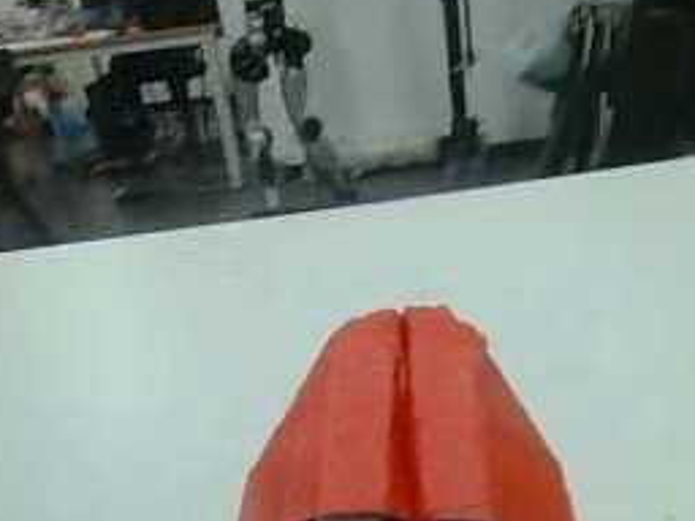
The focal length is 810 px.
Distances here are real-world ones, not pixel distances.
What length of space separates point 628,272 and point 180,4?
3.27 metres

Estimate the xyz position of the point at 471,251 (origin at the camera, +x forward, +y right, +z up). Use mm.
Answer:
(520, 79, 6)

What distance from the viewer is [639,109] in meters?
1.92

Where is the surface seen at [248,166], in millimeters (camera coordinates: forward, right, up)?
(3282, -379, 350)

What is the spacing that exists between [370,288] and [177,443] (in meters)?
0.17

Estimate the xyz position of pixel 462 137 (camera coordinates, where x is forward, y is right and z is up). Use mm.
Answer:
(3026, 420, 436)

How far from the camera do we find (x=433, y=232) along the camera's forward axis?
0.57 meters

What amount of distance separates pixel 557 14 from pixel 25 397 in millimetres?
2894

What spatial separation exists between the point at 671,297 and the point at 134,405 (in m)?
0.27

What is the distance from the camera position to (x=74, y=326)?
494mm

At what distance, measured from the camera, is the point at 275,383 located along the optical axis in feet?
1.25

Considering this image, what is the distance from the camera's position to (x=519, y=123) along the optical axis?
123.30 inches

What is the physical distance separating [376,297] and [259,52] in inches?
101.50

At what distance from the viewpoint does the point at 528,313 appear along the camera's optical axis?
16.20 inches

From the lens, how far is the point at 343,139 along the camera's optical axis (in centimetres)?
326.7

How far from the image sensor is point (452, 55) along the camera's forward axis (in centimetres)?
286.2

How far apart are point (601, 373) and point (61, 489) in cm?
22.7

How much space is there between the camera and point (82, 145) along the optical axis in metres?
3.83
